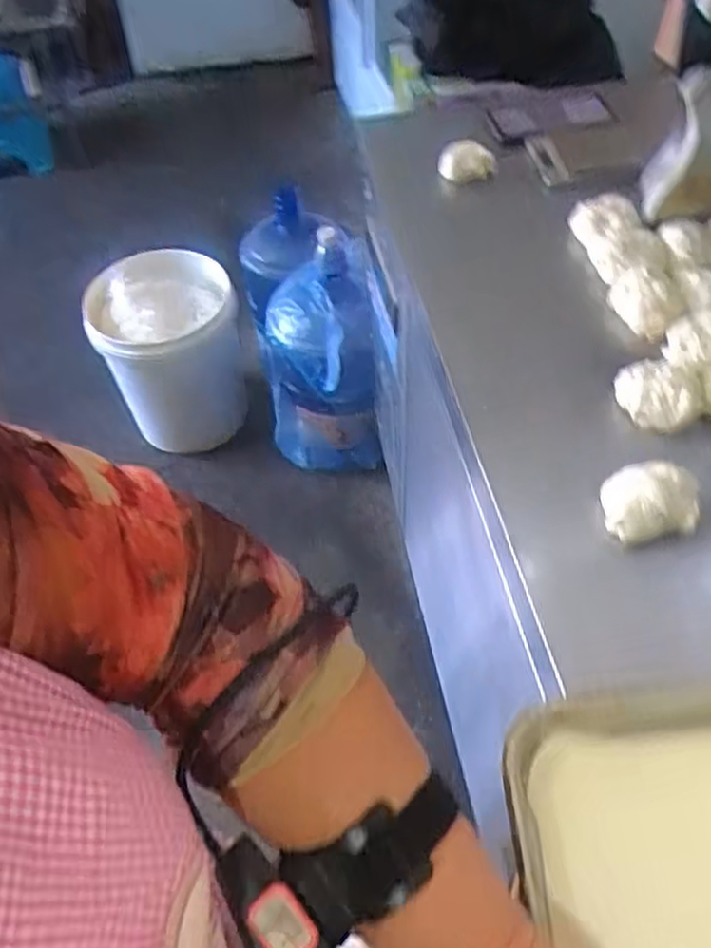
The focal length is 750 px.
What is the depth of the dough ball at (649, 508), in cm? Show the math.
Edges: (599, 502), (700, 502)
True size: about 8.6 cm
Apparent size = 700 - 599 = 101 px
Distance = focal length * true size / apparent size = 750 * 8.6 / 101 = 63.9 cm
